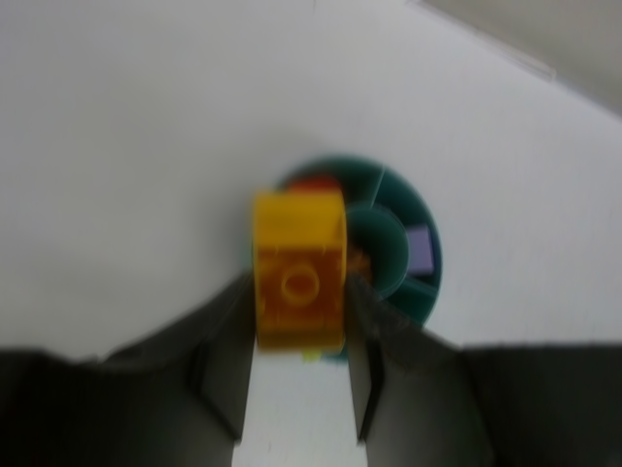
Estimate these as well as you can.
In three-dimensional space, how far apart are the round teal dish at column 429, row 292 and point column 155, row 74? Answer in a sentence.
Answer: The Euclidean distance from the round teal dish at column 429, row 292 to point column 155, row 74 measures 30.6 cm.
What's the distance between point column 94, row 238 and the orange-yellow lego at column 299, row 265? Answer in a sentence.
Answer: The distance separating point column 94, row 238 and the orange-yellow lego at column 299, row 265 is roughly 24.7 cm.
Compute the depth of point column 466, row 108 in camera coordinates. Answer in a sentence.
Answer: The distance between the lens and point column 466, row 108 is 44.9 cm.
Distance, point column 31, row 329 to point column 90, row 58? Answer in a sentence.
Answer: Point column 31, row 329 and point column 90, row 58 sit about 23.1 cm from each other.
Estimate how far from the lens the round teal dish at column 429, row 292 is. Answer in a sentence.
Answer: The estimated depth of the round teal dish at column 429, row 292 from the camera is 28.8 cm.
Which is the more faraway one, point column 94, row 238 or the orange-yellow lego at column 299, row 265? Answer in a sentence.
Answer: Checking point column 94, row 238 against the orange-yellow lego at column 299, row 265, the farther from the camera turns out to be point column 94, row 238.
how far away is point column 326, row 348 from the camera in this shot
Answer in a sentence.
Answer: Looking through the camera, point column 326, row 348 is about 14.2 cm away.
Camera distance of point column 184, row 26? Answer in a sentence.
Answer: The range from the camera to point column 184, row 26 is 36.0 cm.
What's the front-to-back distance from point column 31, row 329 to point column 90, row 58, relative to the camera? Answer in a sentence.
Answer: The front-to-back separation from point column 31, row 329 back to point column 90, row 58 is 4.5 cm.
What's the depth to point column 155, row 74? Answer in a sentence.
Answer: The camera's distance to point column 155, row 74 comes out to 34.5 cm.
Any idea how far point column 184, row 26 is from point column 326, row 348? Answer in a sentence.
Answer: The vector from point column 184, row 26 to point column 326, row 348 has a length of 35.1 cm.
